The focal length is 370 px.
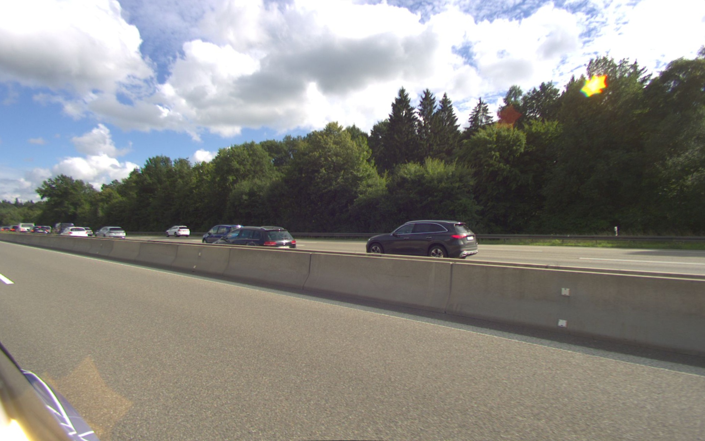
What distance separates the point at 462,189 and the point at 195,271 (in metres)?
30.4

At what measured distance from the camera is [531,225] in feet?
143

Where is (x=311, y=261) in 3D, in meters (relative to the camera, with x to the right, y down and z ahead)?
(-0.81, 0.93, 8.37)

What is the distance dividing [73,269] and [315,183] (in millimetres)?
35365

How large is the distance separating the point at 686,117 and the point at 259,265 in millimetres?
38980

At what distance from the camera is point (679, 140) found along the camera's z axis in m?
31.5

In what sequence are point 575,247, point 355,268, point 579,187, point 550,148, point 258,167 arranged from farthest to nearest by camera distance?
point 258,167
point 550,148
point 579,187
point 575,247
point 355,268

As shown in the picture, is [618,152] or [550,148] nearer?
[618,152]

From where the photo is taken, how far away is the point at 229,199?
60.5 m

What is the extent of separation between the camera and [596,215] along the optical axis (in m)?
37.1

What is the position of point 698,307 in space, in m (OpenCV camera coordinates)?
(3.99, 0.97, 4.15)

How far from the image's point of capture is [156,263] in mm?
13590

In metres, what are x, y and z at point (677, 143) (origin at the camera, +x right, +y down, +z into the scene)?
(34.39, -7.61, 38.15)

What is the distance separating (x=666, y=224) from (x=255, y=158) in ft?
181

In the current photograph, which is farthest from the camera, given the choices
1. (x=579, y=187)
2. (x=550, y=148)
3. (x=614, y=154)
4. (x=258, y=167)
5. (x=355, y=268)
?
(x=258, y=167)

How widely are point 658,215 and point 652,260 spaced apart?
86.3ft

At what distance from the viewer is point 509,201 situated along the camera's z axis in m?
45.6

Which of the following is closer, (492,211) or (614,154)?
(614,154)

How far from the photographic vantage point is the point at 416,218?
39.8 meters

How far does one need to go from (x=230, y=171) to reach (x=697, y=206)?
6000 centimetres

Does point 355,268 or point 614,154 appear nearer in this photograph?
point 355,268

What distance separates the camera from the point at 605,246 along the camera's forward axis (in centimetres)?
2378

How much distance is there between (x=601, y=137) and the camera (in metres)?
35.9
